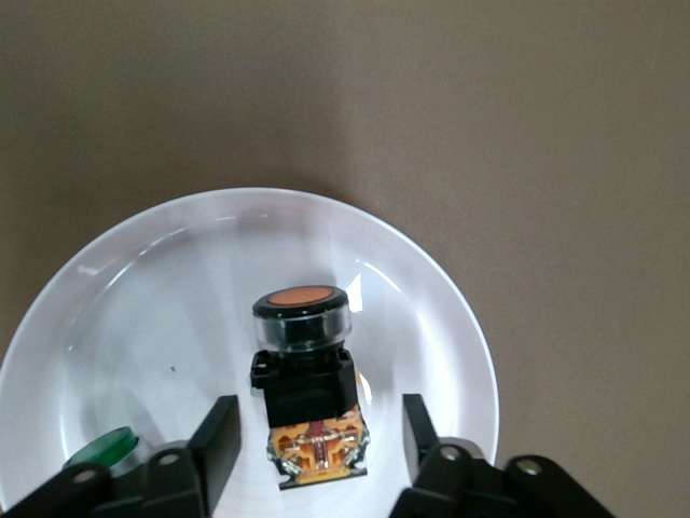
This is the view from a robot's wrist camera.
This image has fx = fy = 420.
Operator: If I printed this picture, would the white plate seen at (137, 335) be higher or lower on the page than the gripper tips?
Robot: higher
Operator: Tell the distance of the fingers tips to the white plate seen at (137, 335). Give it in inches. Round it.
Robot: 3 inches
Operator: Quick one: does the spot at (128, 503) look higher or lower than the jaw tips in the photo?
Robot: lower
